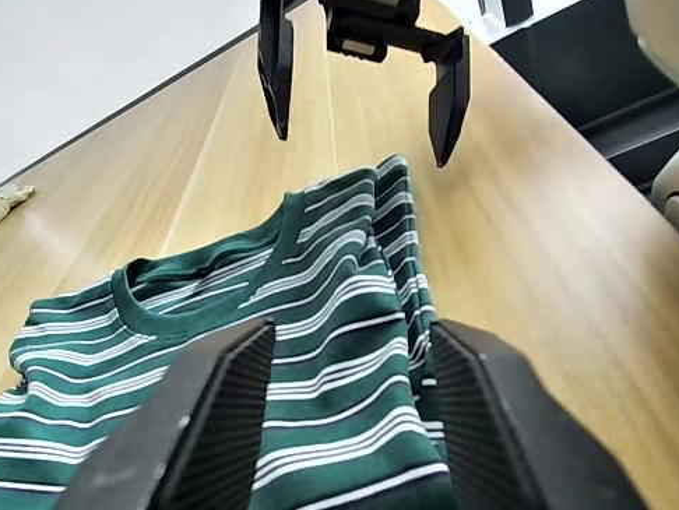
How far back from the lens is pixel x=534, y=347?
Around 0.163 metres
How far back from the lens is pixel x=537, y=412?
Around 0.061 metres
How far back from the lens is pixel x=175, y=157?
Around 0.542 metres
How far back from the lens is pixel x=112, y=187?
Around 0.562 metres
